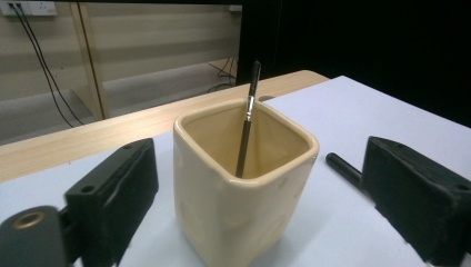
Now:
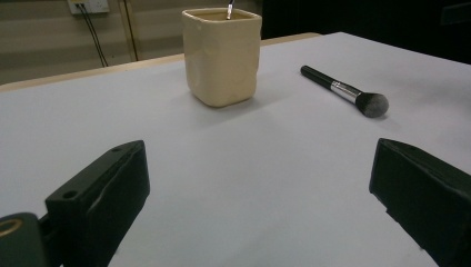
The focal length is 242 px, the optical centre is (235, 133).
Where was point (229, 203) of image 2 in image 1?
out of view
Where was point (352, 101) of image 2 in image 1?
hidden
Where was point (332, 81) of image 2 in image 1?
hidden
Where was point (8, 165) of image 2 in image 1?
out of view
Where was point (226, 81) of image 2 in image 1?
[252, 246]
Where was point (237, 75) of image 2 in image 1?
[269, 230]
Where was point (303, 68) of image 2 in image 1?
[332, 157]
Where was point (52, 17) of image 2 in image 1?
out of view
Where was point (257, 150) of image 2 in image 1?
out of view
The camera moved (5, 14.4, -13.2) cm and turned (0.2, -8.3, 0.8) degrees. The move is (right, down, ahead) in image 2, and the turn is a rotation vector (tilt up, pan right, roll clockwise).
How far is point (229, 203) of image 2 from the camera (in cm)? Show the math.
Same point in image 1: out of view, so can't triangulate
Depth ≈ 20.0 cm
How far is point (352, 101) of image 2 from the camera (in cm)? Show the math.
Same point in image 1: hidden, so can't triangulate
Depth ≈ 34.1 cm
